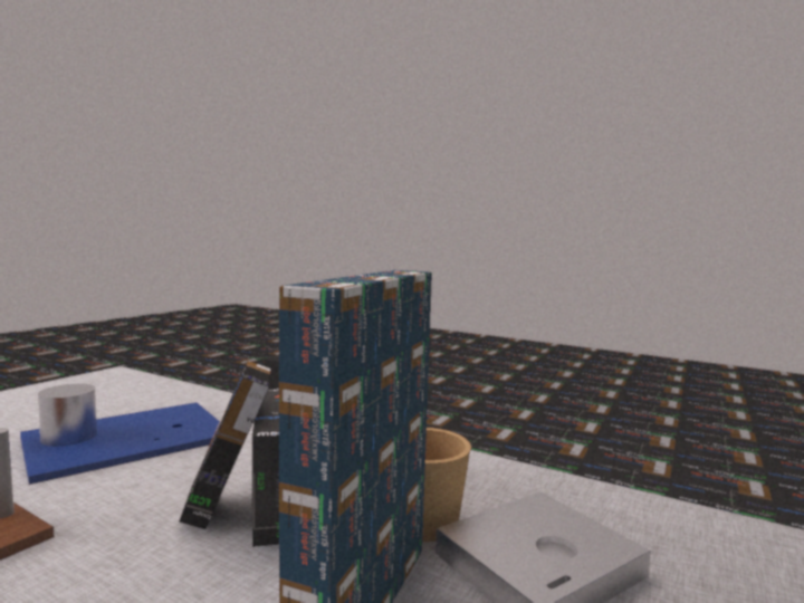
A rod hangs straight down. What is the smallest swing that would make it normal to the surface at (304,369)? 90 degrees
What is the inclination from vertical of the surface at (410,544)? 0 degrees
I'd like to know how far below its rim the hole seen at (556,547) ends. 0.5 cm
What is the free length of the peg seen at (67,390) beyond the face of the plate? 5.3 cm
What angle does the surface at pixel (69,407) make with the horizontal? 90 degrees
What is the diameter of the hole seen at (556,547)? 2.9 cm
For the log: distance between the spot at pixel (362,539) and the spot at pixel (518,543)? 14.7 cm
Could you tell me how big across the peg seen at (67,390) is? 5.3 cm
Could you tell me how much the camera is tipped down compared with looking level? 7 degrees
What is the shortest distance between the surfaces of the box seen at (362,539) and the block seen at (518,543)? 1.0 cm
